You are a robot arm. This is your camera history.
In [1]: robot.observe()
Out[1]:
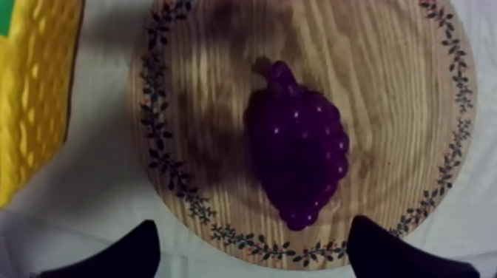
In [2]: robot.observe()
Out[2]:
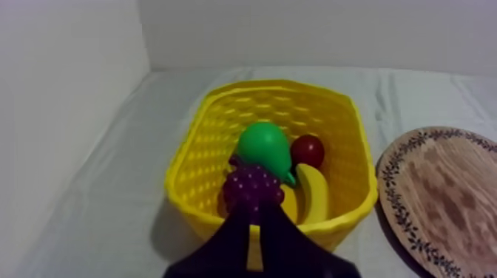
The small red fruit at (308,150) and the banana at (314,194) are 3 in apart.
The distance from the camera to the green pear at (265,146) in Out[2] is 14 in.
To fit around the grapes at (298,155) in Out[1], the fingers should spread 3 in.
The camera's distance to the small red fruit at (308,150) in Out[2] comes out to 15 in.
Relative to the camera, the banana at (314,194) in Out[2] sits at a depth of 13 in.
